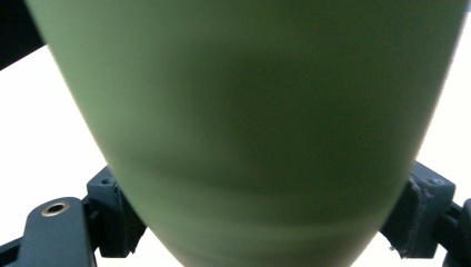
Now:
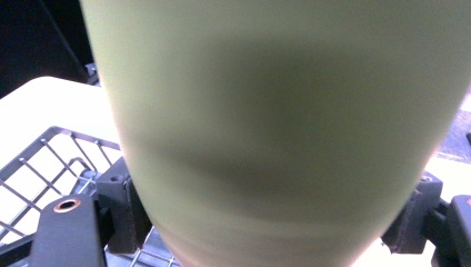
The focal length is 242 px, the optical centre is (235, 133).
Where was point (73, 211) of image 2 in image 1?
on the gripper
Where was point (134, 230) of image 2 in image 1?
on the gripper
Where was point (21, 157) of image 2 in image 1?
out of view
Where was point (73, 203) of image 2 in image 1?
on the gripper
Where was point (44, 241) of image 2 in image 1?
on the gripper
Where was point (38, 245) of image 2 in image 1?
on the gripper
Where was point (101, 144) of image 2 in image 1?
out of view
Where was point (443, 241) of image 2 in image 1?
on the gripper
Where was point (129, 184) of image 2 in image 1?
on the gripper
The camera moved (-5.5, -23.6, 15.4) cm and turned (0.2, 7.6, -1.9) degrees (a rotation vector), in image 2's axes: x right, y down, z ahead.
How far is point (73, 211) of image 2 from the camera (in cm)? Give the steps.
Match in image 1: it moves with the camera, so can't triangulate
Estimated depth ≈ 6.2 cm
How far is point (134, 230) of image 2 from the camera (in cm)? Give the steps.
Match in image 1: it moves with the camera, so can't triangulate
Estimated depth ≈ 7.5 cm
